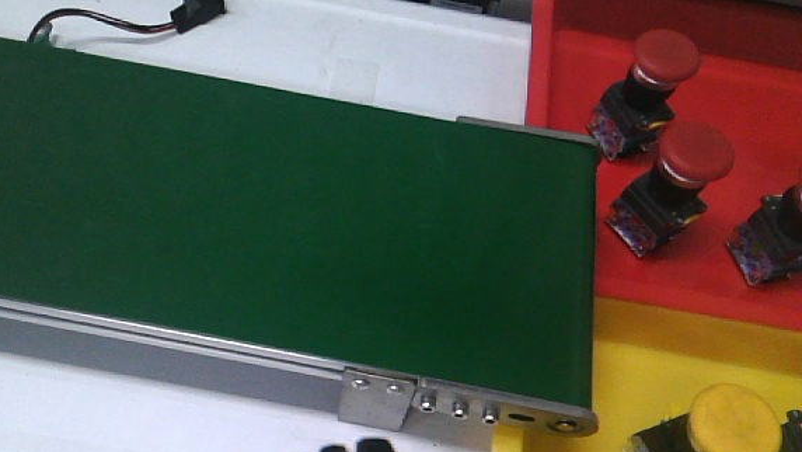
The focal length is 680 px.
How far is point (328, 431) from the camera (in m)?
0.363
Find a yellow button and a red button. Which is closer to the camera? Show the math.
Yellow button: pixel (735, 428), depth ≈ 29.1 cm
Red button: pixel (666, 56), depth ≈ 38.9 cm
Depths: 29.1 < 38.9
Closer to the camera: yellow button
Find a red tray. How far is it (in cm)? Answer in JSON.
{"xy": [743, 91], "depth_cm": 48.4}
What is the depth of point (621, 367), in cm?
38.2
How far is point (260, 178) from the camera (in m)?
0.347
